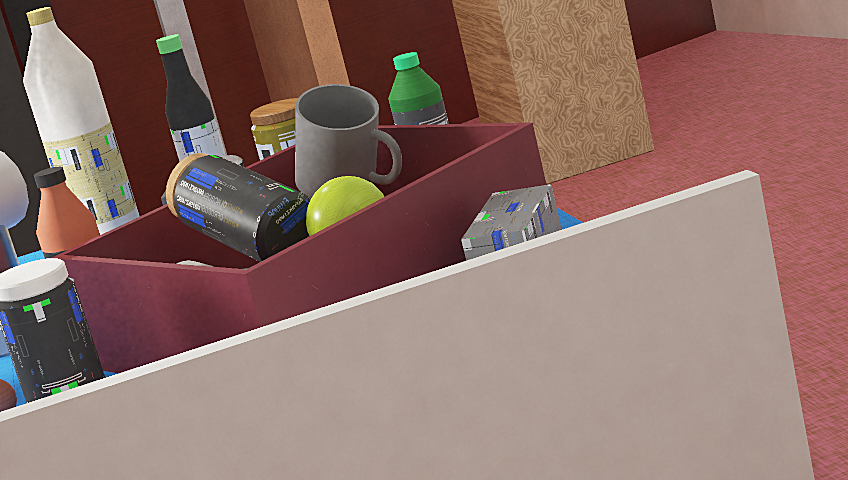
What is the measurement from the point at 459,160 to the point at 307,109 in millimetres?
236

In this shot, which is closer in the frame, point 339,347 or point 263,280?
point 339,347

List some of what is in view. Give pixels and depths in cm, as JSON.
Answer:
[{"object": "mug", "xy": [339, 146], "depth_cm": 162.8}]

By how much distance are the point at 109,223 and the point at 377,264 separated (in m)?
0.636

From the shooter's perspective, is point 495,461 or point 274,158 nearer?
point 495,461

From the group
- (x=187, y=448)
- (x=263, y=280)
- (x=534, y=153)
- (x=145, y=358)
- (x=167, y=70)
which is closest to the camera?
(x=187, y=448)

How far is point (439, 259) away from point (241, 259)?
291 mm

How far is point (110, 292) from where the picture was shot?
148.8 cm

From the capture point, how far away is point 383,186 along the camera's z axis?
5.803 ft

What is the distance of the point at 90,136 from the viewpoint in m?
1.940

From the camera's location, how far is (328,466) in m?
1.170

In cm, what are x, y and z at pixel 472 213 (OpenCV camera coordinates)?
(4.8, -2.6, 153.3)

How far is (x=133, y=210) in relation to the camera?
1.996m

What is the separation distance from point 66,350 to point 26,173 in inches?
71.88

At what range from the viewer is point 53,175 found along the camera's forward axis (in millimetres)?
1573

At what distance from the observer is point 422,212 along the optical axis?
148.2cm

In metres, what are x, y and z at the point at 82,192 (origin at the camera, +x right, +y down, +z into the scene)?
(-0.427, -0.059, 1.954)

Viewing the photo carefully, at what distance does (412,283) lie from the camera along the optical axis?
3.821ft
